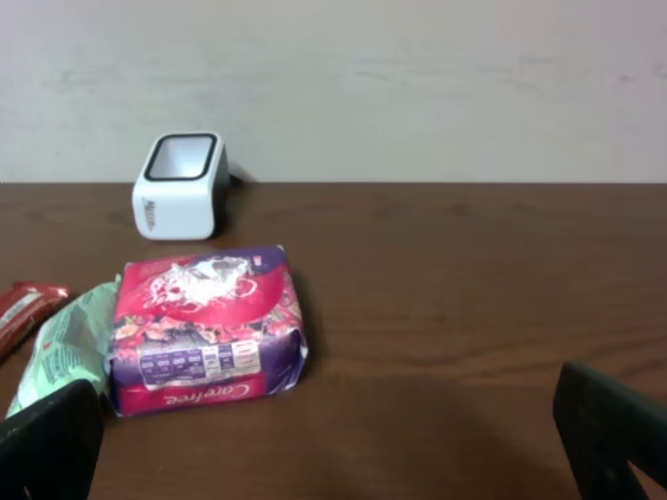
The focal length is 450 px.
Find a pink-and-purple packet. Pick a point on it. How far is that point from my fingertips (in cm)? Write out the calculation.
Where the fingertips would meet: pixel (316, 413), depth: about 9.5 cm
Pink-and-purple packet: pixel (207, 345), depth: about 28.0 cm
Forward = object depth - fingertip depth = 28.0 - 9.5 = 18.5 cm
Right of the fingertips: about -6.8 cm
Down from the fingertips: about 2.6 cm
Straight-line distance = sqrt(forward^2 + right^2 + down^2) = sqrt(18.5^2 + (-6.8)^2 + 2.6^2) = 19.9 cm
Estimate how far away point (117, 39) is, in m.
0.542
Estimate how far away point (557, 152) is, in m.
0.555
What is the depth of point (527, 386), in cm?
30.4
